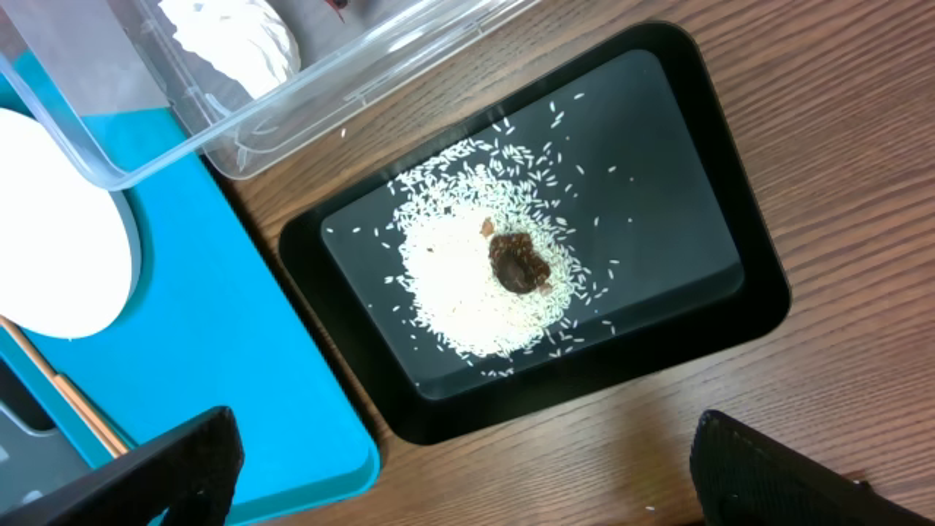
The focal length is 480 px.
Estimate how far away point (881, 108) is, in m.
0.256
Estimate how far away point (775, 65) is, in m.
0.258
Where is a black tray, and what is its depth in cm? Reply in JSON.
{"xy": [696, 298], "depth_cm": 30.9}
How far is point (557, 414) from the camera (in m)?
0.361
